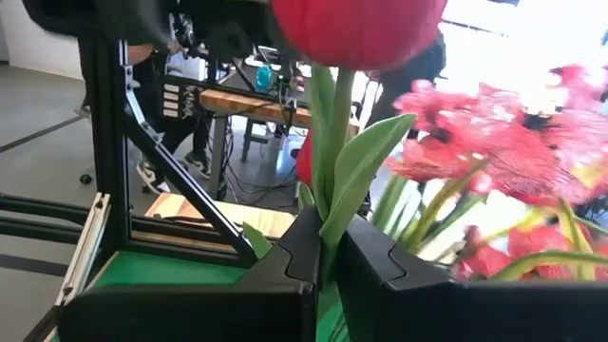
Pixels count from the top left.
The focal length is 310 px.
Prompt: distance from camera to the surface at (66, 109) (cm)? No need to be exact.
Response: About 297 centimetres.

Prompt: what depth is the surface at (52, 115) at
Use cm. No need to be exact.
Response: About 280 centimetres.

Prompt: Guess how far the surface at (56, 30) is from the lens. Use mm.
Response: About 141 millimetres.

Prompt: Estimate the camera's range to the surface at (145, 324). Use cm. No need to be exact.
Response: About 3 centimetres.

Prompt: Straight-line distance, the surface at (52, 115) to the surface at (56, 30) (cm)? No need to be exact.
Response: About 346 centimetres.

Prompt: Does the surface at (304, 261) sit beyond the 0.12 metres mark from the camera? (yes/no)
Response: No.

